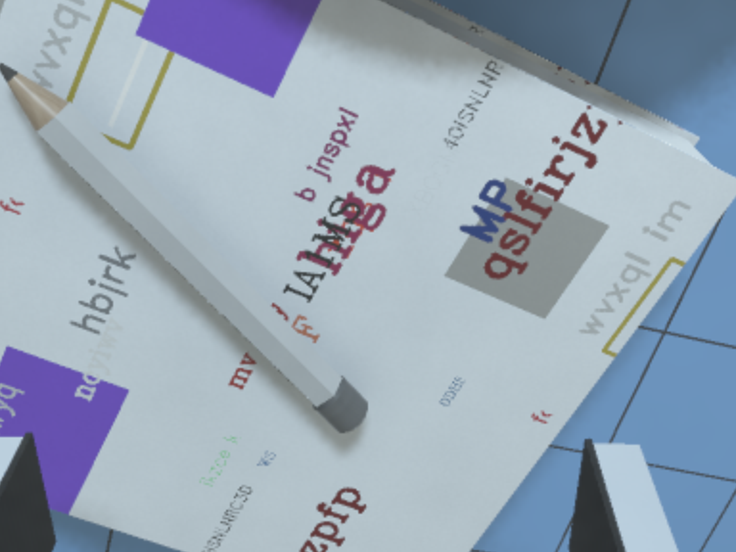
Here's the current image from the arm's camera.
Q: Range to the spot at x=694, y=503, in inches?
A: That's 9.1in.
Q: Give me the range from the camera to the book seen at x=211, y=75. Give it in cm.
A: 14.6cm.
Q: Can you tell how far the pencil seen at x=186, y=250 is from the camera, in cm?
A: I'd estimate 15.4cm.
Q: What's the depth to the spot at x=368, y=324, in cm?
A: That's 17.3cm.
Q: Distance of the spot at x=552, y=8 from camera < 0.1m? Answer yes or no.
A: No.
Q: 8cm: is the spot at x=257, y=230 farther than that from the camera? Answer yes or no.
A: Yes.
